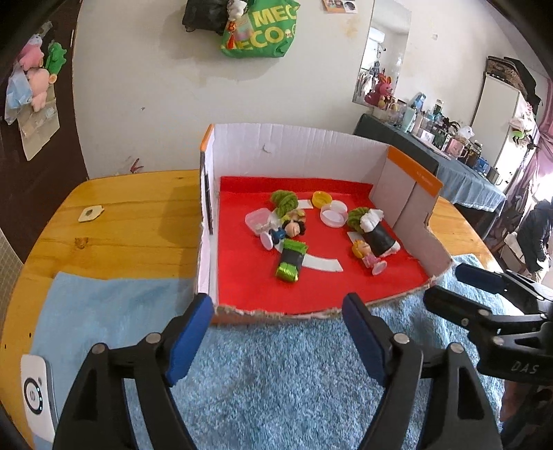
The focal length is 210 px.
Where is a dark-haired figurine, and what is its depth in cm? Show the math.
Location: (290, 228)
Edge pixels: (261, 242), (304, 223)
Apparent span = √((304 - 261)² + (242 - 223)²) = 47 px
Actual span ≈ 5.6 cm
Distance from the camera = focal length × actual span / apparent span = 210 × 5.6 / 47 = 25.0 cm
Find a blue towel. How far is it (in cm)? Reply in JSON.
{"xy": [283, 386], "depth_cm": 13.8}
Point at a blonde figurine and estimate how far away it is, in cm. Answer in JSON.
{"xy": [362, 249], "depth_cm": 23.5}
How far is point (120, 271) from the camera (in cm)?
19.1
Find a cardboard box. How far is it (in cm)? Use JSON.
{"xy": [269, 150], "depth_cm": 27.2}
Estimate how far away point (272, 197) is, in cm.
27.9
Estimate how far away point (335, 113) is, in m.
1.082
